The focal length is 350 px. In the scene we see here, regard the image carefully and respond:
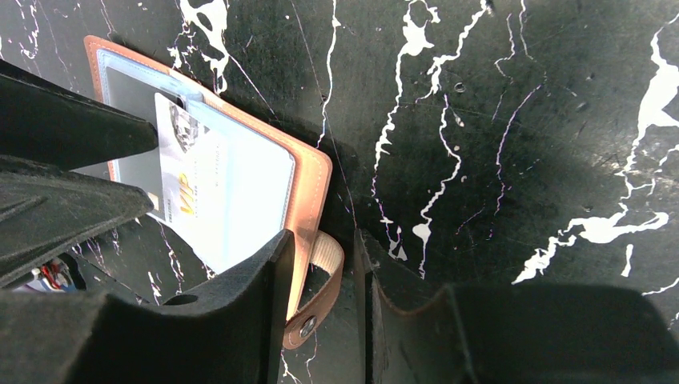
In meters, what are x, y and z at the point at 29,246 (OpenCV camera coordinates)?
(-0.120, 0.020, 0.133)

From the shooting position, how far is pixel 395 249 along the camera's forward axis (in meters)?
0.145

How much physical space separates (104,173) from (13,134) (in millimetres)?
94

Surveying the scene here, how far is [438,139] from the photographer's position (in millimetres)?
117

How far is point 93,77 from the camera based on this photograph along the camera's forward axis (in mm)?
199

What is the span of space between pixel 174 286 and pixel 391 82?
9.47 inches

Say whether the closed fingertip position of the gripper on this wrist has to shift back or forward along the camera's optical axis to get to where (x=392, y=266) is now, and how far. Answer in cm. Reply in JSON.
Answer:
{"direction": "back", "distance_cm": 5.2}

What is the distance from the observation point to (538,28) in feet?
0.300

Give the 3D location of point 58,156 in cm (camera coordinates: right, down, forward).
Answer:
(-14.0, -2.0, 17.1)

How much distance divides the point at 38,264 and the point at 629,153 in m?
0.206

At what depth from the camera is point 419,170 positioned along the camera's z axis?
0.411 feet

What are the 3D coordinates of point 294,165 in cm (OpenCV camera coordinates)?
(-1.8, -1.2, 13.8)

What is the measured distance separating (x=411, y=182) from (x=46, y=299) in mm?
112

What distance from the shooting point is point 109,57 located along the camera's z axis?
184 millimetres

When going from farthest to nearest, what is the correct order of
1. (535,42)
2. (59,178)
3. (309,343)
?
(309,343), (59,178), (535,42)

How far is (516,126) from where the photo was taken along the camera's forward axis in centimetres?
10.4

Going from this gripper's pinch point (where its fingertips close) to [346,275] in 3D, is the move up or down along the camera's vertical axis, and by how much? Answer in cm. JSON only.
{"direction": "down", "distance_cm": 2.1}

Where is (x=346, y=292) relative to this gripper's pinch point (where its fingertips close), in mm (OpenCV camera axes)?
(11, 30, 22)

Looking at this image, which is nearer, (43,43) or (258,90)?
(258,90)

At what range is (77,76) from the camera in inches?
8.53

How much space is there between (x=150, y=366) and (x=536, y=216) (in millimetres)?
112

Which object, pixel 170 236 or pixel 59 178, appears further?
pixel 170 236

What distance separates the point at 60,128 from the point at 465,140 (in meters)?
0.182

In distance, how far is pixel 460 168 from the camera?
11.8cm

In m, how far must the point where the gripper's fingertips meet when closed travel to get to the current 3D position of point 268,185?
0.032

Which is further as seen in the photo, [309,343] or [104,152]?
[309,343]

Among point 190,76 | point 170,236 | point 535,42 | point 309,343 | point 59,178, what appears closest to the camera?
point 535,42
